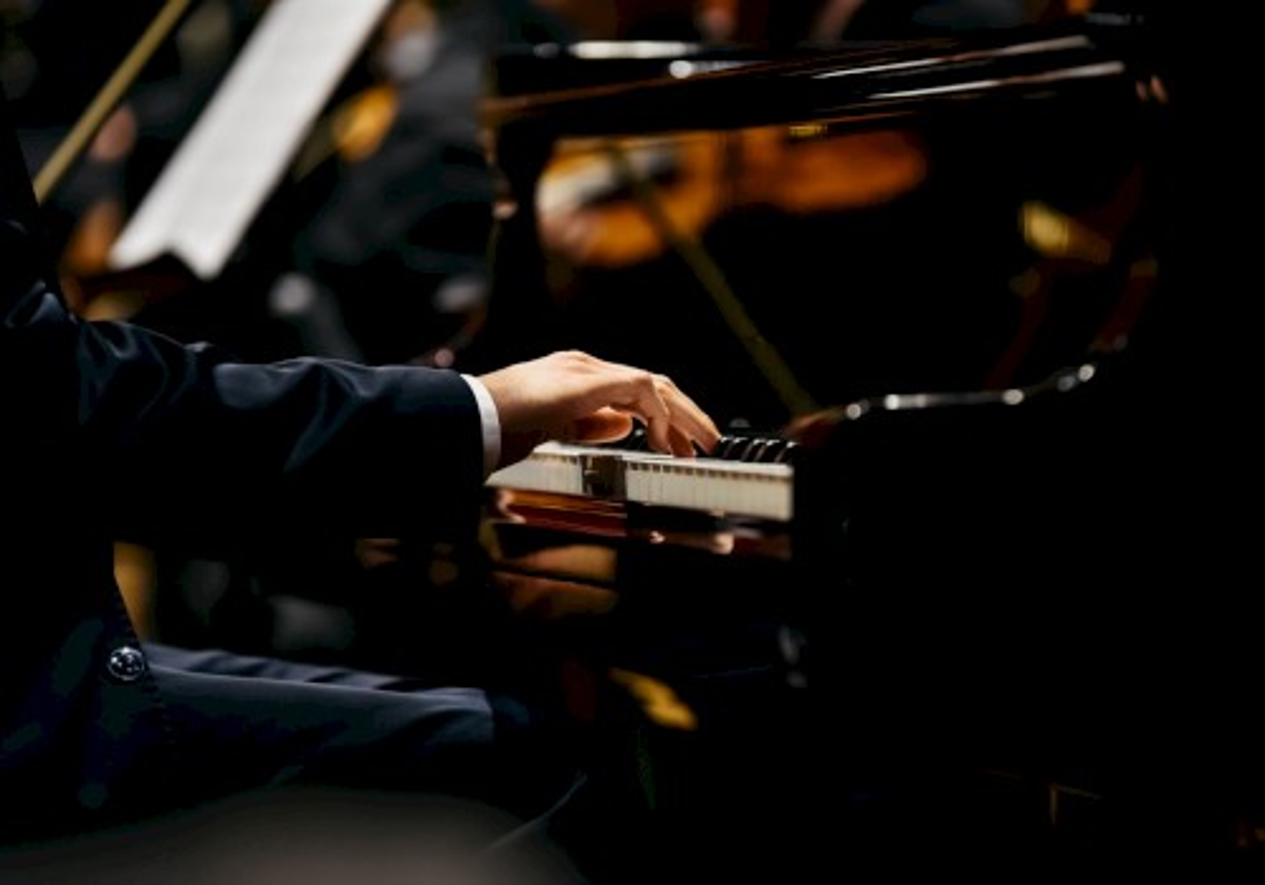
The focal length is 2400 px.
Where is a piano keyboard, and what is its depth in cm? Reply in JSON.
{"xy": [656, 479], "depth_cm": 210.9}
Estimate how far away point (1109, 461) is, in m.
1.918
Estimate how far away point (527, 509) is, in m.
2.268
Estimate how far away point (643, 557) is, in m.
2.144
